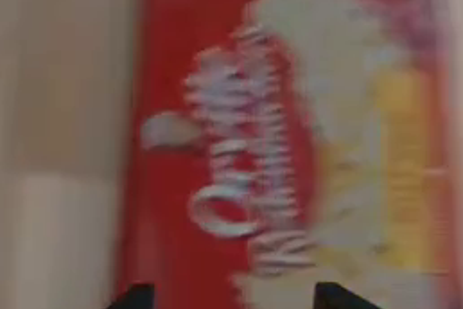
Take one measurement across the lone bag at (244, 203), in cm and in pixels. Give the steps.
True span ≈ 9.4 cm
Opposite edges: (126, 203), (456, 203)
Span in the image = 456 − 126 = 330 px
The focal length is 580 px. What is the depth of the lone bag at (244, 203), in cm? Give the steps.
Depth = focal length × true span ÷ span in the image = 580 × 9.4 ÷ 330 = 16.5 cm
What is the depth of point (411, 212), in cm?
16.3
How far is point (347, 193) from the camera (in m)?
0.161
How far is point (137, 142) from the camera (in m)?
0.152
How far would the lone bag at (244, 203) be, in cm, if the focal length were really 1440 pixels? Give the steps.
Depth = focal length × true span ÷ span in the image = 1440 × 9.4 ÷ 330 = 41.0 cm
